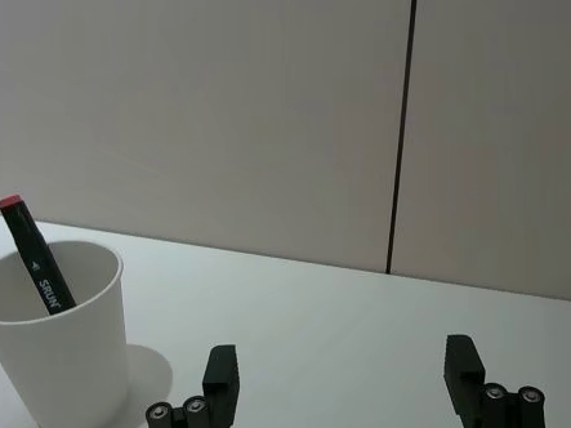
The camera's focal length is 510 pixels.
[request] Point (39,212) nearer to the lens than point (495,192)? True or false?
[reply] false
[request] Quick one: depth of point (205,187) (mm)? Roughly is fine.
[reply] 530
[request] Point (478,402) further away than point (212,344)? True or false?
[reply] false
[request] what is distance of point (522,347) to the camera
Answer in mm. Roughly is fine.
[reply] 421
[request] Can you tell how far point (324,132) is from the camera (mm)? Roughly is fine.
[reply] 459
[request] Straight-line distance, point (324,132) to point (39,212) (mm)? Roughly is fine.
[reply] 360
